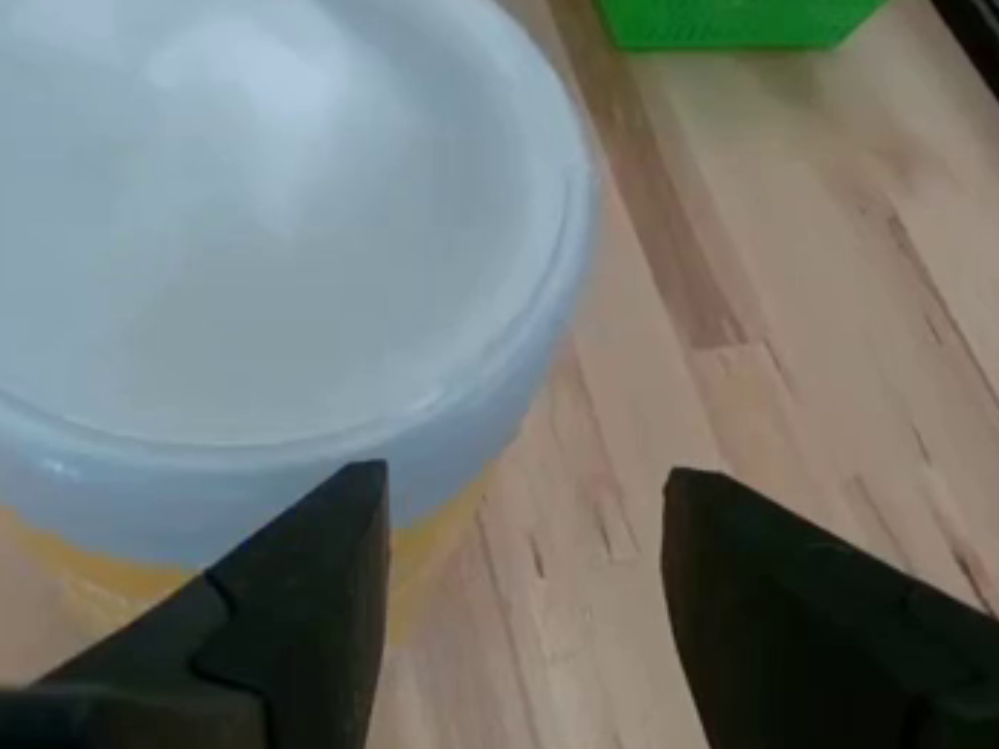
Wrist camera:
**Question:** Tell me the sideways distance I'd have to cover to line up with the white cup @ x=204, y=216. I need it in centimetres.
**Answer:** Roughly 4.2 centimetres left.

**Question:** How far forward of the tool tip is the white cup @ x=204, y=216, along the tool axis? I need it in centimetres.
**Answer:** Close to 2.8 centimetres.

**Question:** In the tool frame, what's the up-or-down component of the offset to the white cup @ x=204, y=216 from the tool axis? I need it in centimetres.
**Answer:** 2.6 centimetres up in the tool frame.

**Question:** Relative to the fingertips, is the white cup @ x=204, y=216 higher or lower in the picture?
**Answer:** In the picture, the white cup @ x=204, y=216 appears higher than the fingertips.

